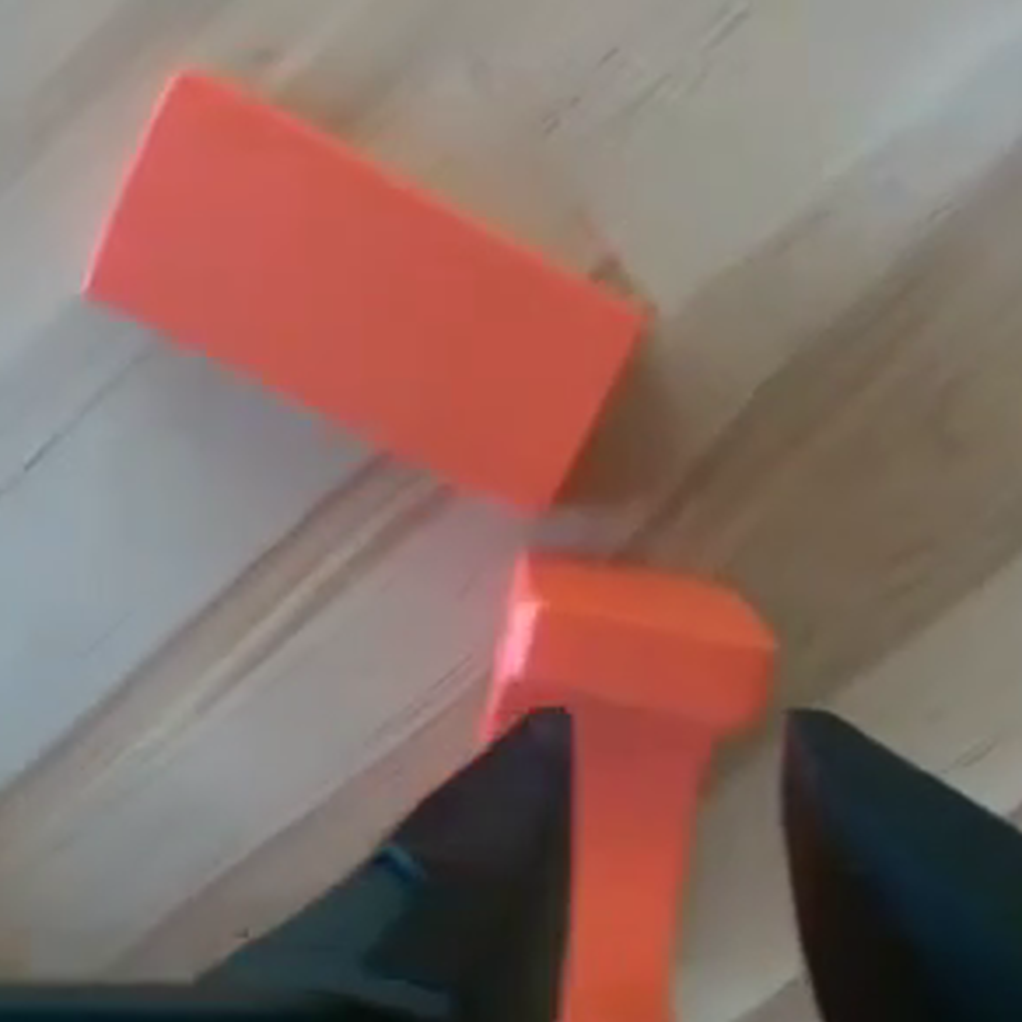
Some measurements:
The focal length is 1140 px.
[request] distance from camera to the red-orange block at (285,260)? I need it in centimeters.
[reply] approximately 13.0 cm
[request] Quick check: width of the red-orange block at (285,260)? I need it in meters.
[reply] approximately 0.028 m
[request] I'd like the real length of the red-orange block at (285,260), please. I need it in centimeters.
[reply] approximately 6.0 cm
